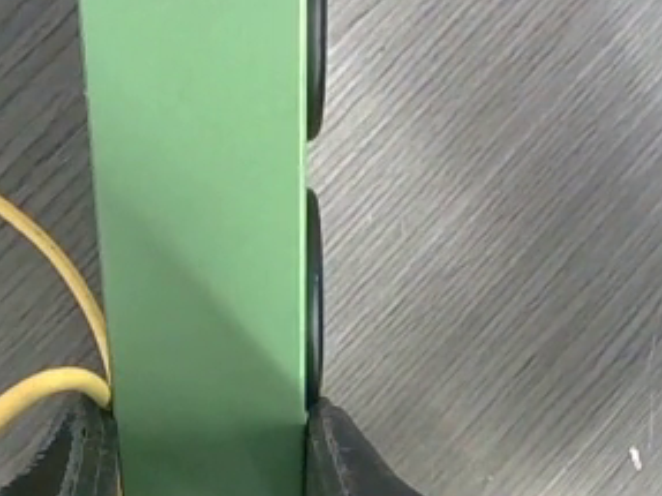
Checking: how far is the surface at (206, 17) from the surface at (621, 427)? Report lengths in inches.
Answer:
8.2 inches
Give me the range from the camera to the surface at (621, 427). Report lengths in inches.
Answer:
10.7 inches
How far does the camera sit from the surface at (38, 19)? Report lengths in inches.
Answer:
6.9 inches
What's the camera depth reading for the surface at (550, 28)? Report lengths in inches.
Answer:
9.3 inches
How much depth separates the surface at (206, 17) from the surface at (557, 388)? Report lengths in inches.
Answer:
5.8 inches
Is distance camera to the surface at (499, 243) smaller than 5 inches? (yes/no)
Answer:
no
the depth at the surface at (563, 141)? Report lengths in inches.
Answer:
9.6 inches
